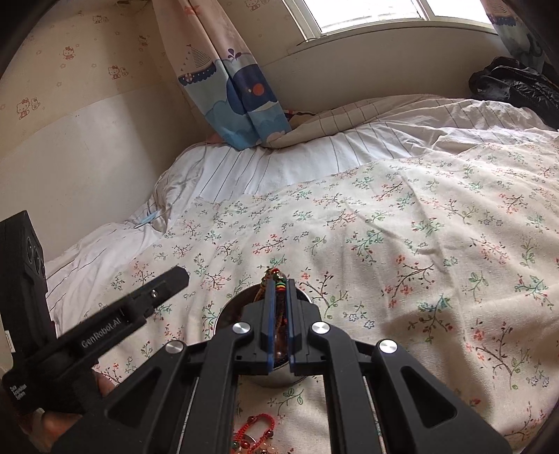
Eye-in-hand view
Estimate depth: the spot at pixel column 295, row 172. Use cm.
59.4
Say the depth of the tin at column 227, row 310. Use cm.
20.9
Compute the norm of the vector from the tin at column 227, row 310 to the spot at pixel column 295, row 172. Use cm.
47.3
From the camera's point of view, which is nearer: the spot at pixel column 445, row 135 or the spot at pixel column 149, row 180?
spot at pixel column 445, row 135
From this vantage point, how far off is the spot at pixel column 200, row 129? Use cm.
112.4
